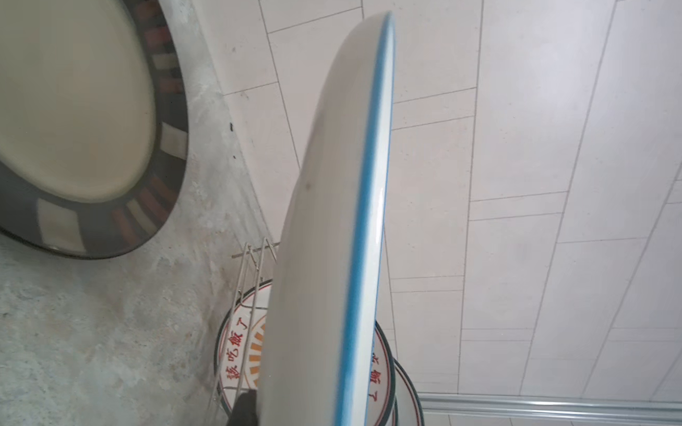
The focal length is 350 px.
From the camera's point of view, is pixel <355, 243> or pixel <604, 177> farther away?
Pixel <604, 177>
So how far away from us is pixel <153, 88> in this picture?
26.3 cm
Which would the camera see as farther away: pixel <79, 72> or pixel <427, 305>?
Pixel <427, 305>
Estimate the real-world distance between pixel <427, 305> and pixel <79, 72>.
71.2 cm
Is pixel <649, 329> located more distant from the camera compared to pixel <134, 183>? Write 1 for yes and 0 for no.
1
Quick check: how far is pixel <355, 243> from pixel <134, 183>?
22.2 cm
